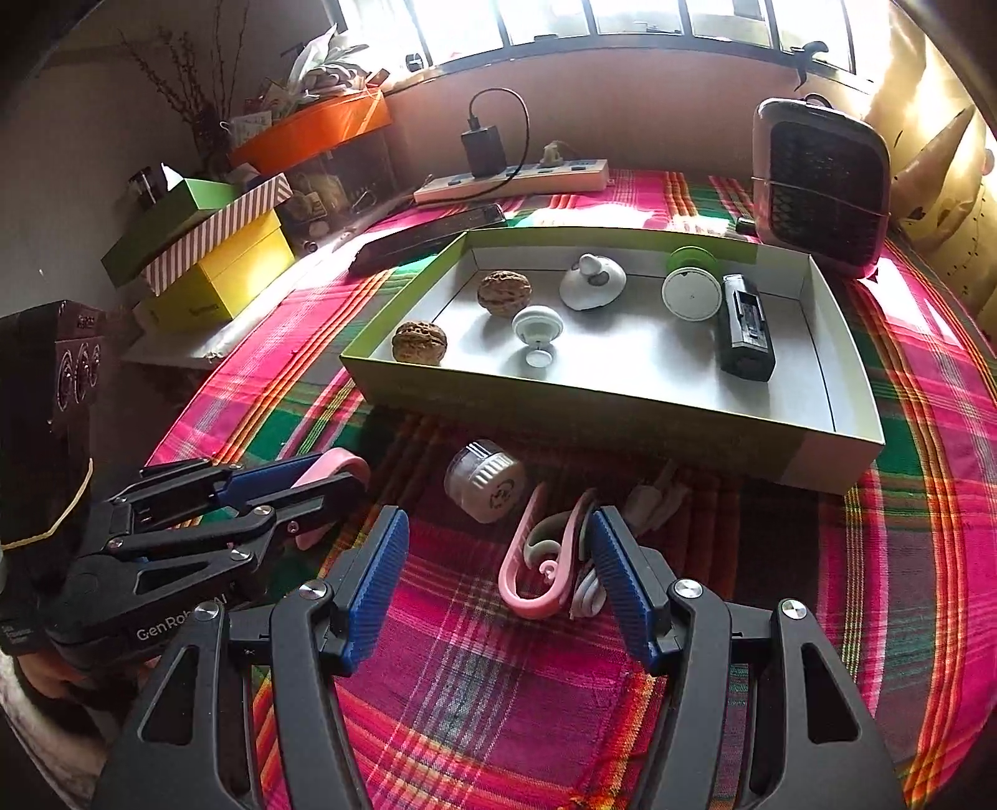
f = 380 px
**Question:** To move the walnut at (503, 293) onto the spot where the small jar at (486, 482) is, which way and how far in camera left/right, up/down and forward/back?
**Answer:** 0.8 cm to the left / 9.2 cm down / 8.4 cm back

**Question:** Express, in the camera's frame, the shift needed to bring the pink clip at (559, 572) to the location of the walnut at (503, 293): left/right, up/down, forward/back.
**Answer:** 1.4 cm to the left / 11.6 cm up / 10.4 cm forward

**Question:** If the fingers spread to 1 cm, is the walnut too wide for them? (Y/N)
**Answer:** Y

**Question:** Is the small jar too big across to fit between gripper fingers set to 1 cm? (Y/N)
**Answer:** Y

